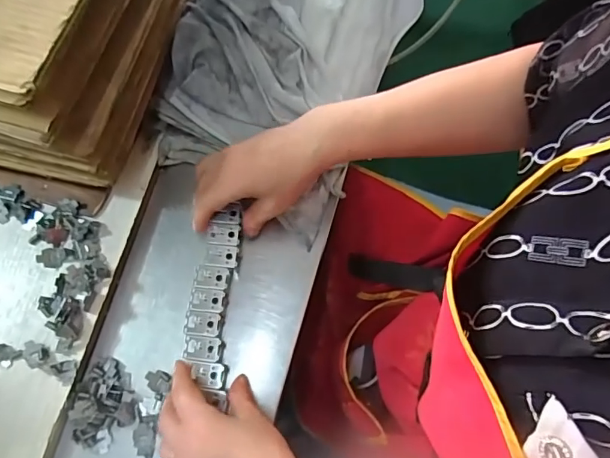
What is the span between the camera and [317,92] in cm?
48.5

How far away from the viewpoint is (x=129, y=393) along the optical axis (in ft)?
1.415

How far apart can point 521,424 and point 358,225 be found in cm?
40.8

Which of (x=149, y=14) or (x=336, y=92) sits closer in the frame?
(x=149, y=14)

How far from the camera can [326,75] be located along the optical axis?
486 mm

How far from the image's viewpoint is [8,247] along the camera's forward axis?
45.5cm

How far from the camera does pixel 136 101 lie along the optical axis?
43.7 cm

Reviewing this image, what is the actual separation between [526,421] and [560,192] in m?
0.105

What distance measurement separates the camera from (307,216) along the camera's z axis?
500 millimetres

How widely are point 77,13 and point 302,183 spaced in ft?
0.713

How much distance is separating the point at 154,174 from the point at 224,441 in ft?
0.932

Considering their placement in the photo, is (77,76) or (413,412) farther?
(413,412)

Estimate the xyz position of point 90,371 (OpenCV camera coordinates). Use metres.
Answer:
(-0.205, 0.136, 0.438)

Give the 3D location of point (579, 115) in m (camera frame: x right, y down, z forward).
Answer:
(0.152, -0.063, 0.274)

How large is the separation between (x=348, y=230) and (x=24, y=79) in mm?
392

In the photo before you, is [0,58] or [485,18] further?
[485,18]

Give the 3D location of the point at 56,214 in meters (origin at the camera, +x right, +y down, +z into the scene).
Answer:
(-0.255, -0.014, 0.466)

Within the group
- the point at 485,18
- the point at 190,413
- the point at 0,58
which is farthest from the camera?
the point at 485,18

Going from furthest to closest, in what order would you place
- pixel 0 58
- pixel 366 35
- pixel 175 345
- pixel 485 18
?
pixel 485 18 → pixel 366 35 → pixel 175 345 → pixel 0 58

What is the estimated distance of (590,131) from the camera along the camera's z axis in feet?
0.862

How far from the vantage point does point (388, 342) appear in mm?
464

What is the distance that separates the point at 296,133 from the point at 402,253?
21.9cm

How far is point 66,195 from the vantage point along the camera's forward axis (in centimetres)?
47.2
